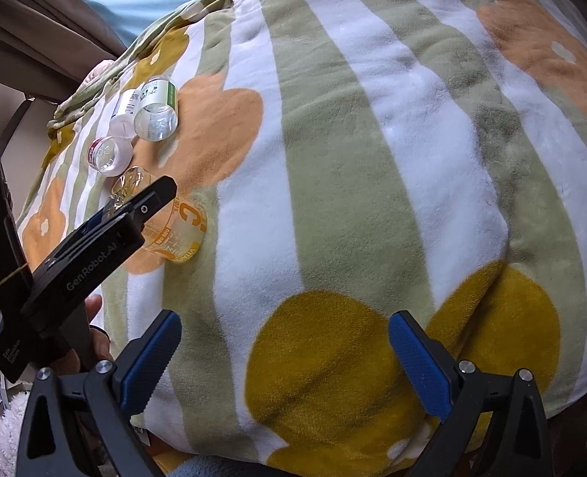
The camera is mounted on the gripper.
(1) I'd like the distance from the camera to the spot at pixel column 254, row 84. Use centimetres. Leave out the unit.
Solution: 23.3
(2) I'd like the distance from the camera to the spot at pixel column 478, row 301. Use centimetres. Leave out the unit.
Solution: 10.6
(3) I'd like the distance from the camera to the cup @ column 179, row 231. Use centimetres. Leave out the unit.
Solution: 18.2
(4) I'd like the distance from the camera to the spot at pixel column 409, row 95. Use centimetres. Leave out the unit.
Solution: 15.8
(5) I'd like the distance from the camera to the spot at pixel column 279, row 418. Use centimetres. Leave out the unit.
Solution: 13.9
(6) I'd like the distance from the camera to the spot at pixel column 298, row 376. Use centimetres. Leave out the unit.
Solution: 13.8
